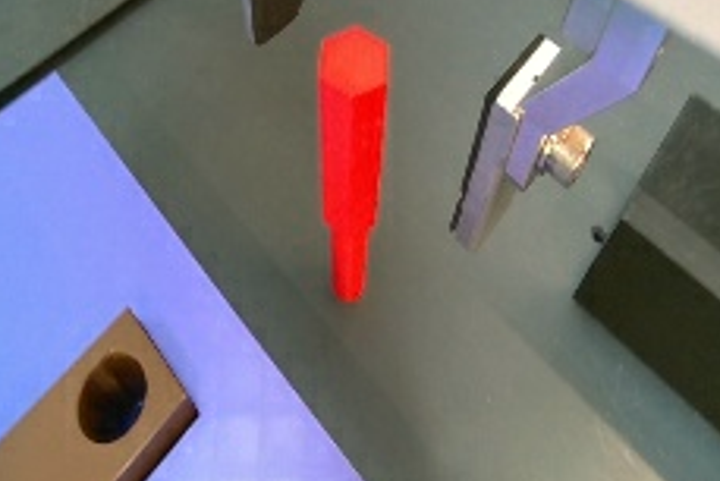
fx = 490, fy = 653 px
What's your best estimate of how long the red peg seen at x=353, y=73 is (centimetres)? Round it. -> About 10 cm
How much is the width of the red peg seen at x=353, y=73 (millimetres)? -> About 19 mm
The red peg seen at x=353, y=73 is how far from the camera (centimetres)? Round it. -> About 14 cm
